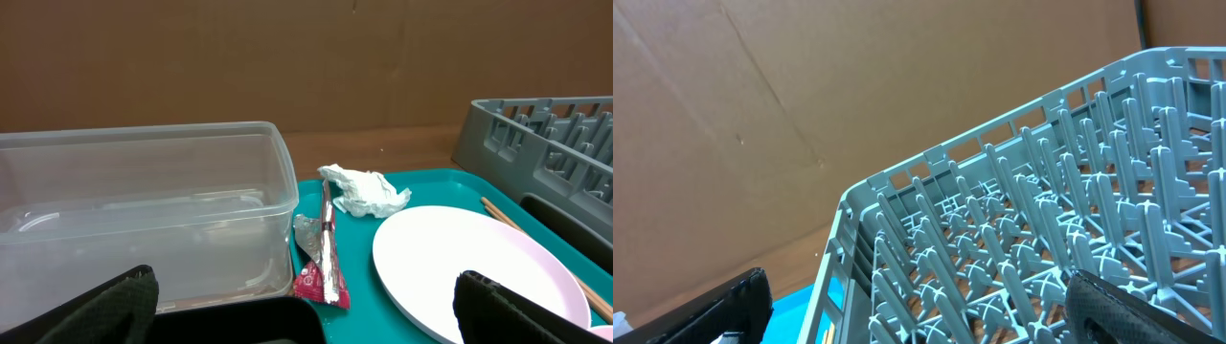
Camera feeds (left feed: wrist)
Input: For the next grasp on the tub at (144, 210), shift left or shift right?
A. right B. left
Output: B
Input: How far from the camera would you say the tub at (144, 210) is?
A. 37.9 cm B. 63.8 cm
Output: A
